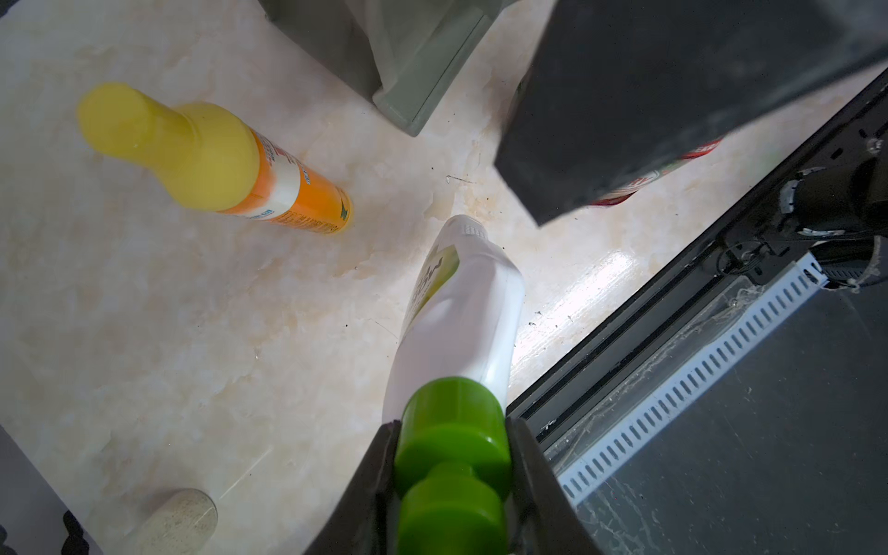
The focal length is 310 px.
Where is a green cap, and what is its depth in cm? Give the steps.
Location: (451, 455)
Opposite edges: (394, 466), (510, 466)
Apparent size = 510 - 394 = 116 px
Actual size ≈ 2.8 cm
Distance from the camera = focal length * actual size / apparent size = 310 * 2.8 / 116 = 7.5 cm
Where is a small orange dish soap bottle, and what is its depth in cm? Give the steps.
Location: (223, 170)
Opposite edges: (185, 206), (240, 120)
Apparent size = sqrt((240 - 185)^2 + (206 - 120)^2) = 102 px
Actual size ≈ 5.2 cm
Distance from the camera = focal length * actual size / apparent size = 310 * 5.2 / 102 = 15.8 cm
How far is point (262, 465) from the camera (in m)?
0.366
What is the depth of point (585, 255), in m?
0.363
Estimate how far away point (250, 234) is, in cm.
36.1
